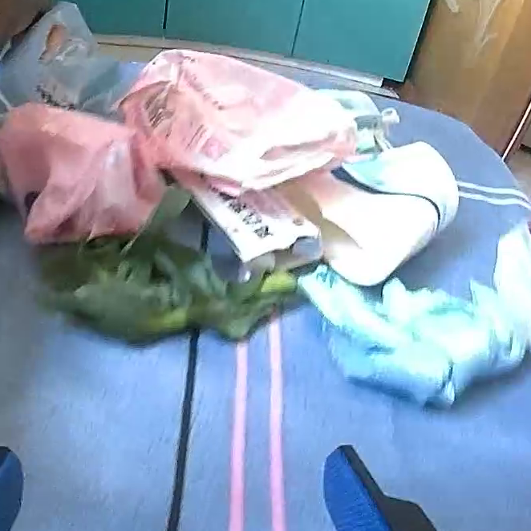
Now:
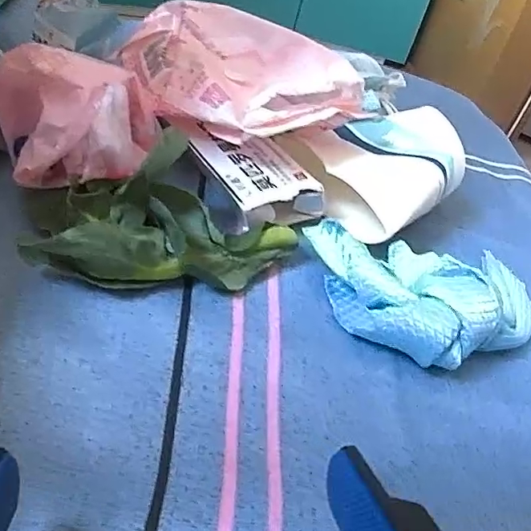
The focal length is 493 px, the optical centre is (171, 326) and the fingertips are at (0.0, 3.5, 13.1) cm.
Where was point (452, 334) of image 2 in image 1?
[444, 375]
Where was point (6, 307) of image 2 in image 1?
[25, 360]
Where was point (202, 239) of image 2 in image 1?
[206, 289]
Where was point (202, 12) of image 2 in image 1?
[199, 62]
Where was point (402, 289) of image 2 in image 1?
[396, 332]
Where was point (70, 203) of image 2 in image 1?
[81, 258]
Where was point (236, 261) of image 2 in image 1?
[238, 309]
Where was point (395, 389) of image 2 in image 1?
[392, 426]
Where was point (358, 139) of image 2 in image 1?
[354, 179]
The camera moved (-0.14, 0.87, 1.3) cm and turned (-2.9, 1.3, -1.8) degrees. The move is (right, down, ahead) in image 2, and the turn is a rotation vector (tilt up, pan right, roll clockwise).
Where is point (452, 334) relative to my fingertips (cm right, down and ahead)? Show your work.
In image 1: (444, 375)
Lens distortion: large, but it has little effect on this depth
With the camera's turn undone = (444, 375) rotated by (2.9, -1.3, 1.8) degrees = (427, 358)
Parallax in x = 427 - 452 = -25 px
Pixels from centre = 427 - 171 = 256 px
Depth = (focal length · move right - pixels from centre · move ahead) / parallax = (493 · (-0.14) - 256 · 1.3) / (-25) = (-69.02 - 332.8) / (-25) = -401.82 / (-25) = 16.1 cm
Right of the camera ≈ 10.4 cm
Down from the camera ≈ 0.3 cm
Offset = (right, down, depth) - fingertips = (10.4, 0.3, 16.1) - (0.0, 3.5, 13.1) = (10.4, -3.2, 3.0) cm
Between the fingers? no
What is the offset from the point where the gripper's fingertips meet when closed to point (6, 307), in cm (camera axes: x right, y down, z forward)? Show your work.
In image 1: (25, 360)
Lens distortion: too large to triangulate
Depth by eye ≈ 17.7 cm
Right of the camera ≈ -6.1 cm
Down from the camera ≈ -0.7 cm
Offset = (right, down, depth) - fingertips = (-6.1, -0.7, 17.7) - (0.0, 3.5, 13.1) = (-6.1, -4.2, 4.6) cm
Between the fingers? no
